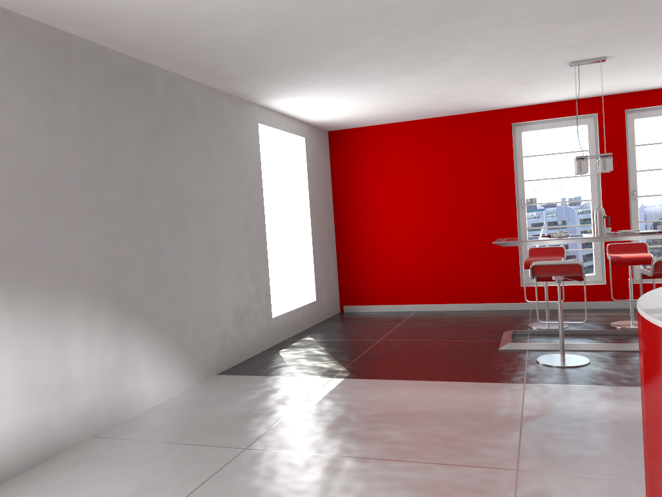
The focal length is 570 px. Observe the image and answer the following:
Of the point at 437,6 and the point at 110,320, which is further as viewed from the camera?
the point at 110,320

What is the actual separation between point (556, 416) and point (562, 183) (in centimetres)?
450

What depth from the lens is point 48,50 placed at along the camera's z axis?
3.51m

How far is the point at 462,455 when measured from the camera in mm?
3016

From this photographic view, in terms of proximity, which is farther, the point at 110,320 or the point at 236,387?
the point at 236,387

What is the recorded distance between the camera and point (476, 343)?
566 centimetres

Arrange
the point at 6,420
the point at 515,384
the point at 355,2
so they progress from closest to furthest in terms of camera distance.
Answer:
the point at 6,420, the point at 355,2, the point at 515,384

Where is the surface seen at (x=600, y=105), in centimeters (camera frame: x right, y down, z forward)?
(329, -174, 698)

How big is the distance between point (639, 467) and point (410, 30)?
3.07 metres

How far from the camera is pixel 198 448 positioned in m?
3.38

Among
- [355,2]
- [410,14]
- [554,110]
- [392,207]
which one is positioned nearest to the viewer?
[355,2]

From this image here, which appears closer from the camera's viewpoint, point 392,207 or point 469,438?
point 469,438

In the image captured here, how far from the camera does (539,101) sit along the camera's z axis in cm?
703

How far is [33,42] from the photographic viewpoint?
11.2 ft

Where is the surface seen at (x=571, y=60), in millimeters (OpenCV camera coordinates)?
(2183, -1707, 5211)

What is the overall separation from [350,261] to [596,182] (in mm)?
3364

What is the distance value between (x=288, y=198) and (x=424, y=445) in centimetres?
476

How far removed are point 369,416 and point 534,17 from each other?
9.69 ft

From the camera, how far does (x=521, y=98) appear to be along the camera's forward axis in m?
6.80

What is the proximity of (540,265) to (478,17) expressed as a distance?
6.44ft

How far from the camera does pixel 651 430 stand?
198cm

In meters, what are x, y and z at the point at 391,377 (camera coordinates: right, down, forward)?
(0.49, 1.04, 4.63)

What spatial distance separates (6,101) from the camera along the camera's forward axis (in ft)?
10.5
